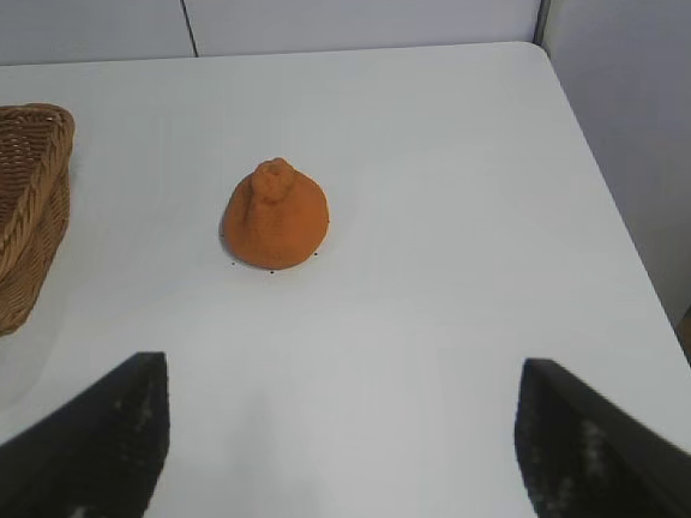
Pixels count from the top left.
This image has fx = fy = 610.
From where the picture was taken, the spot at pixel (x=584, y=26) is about sixty-five centimetres away.
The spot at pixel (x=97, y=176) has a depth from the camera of fifty-six centimetres.
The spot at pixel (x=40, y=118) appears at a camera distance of forty-eight centimetres.
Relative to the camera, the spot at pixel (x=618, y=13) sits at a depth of sixty-four centimetres.
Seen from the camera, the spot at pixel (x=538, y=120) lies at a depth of fifty-nine centimetres.
